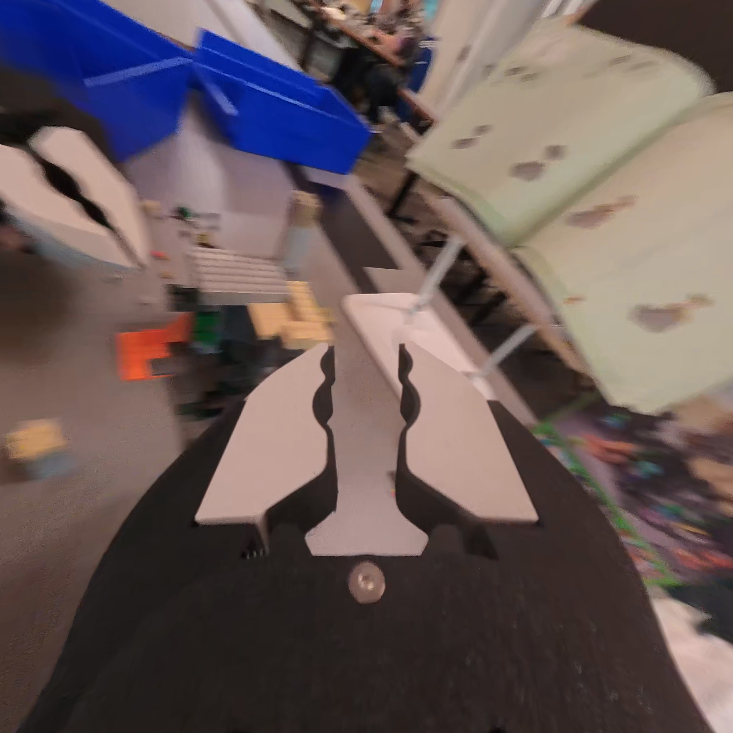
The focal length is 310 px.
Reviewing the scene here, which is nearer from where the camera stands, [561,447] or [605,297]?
[605,297]

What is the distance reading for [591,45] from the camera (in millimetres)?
287

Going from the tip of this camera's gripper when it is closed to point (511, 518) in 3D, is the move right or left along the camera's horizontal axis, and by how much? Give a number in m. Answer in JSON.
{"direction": "right", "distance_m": 0.029}

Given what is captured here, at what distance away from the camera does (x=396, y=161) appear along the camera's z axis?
3701 mm

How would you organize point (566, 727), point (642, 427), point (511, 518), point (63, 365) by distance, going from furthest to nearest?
point (642, 427)
point (63, 365)
point (511, 518)
point (566, 727)

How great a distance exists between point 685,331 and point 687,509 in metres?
0.192

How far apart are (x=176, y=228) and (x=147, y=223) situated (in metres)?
0.028

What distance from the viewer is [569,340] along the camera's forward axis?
27.7 centimetres

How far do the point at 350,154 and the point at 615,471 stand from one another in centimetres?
73.7

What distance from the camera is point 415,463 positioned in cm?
7.4

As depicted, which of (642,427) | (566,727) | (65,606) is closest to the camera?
(566,727)

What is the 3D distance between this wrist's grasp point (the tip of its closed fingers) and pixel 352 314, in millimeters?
282

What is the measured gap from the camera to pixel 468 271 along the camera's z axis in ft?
8.664

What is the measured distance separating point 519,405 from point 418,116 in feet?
7.018

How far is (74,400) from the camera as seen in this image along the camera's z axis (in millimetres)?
222

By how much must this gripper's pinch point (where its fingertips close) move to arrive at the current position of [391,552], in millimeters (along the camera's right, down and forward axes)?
(21, 166, 115)

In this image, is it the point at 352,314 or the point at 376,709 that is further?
the point at 352,314

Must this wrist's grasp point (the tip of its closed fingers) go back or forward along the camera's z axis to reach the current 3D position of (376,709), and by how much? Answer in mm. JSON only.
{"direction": "back", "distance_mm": 106}

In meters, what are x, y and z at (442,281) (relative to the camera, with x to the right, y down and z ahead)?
(0.570, -0.641, 2.311)

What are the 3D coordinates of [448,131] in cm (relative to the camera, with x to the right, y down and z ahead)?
(9.4, -27.1, 35.5)

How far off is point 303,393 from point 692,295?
0.969 feet

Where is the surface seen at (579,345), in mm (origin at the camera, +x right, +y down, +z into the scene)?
(173, -17, 250)

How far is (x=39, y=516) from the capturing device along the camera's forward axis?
180 millimetres

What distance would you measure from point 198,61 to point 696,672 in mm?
1085

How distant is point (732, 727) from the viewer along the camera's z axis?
23.1 centimetres

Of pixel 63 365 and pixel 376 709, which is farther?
pixel 63 365

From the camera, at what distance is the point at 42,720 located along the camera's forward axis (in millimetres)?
40
